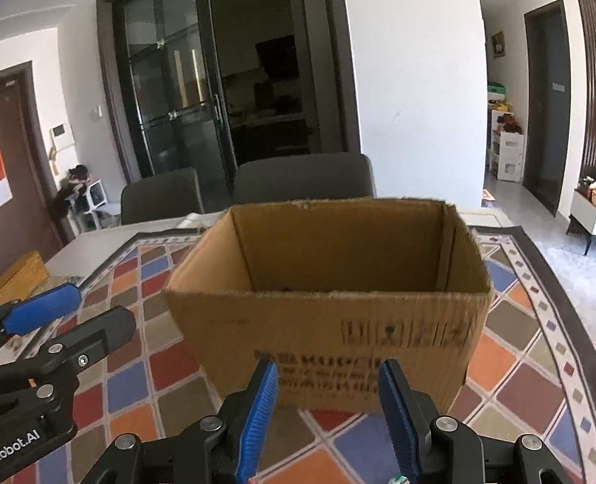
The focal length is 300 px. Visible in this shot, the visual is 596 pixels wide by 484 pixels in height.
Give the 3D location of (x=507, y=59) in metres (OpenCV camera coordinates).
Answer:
(2.425, -2.400, 2.484)

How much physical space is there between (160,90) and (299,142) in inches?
76.75

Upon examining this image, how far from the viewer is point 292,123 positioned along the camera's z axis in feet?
10.505

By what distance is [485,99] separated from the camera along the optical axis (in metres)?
1.040

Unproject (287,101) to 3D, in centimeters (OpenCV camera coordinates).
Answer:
(-15.6, -166.1, 325.5)

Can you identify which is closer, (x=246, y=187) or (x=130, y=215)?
(x=246, y=187)

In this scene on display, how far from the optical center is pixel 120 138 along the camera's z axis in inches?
65.73

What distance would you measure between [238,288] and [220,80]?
1.509 meters

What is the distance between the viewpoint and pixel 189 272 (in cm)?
24.2

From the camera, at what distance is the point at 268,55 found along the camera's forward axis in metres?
2.994

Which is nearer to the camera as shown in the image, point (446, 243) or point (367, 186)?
point (446, 243)

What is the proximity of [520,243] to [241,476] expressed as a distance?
0.573 meters

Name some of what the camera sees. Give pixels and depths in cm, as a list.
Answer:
- open cardboard box (338, 312): 17.2 cm

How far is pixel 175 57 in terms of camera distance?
1433 mm

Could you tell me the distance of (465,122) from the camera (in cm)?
112.5

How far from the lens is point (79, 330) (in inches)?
3.90

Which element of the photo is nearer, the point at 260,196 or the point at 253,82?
the point at 260,196

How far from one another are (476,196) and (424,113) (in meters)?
0.482
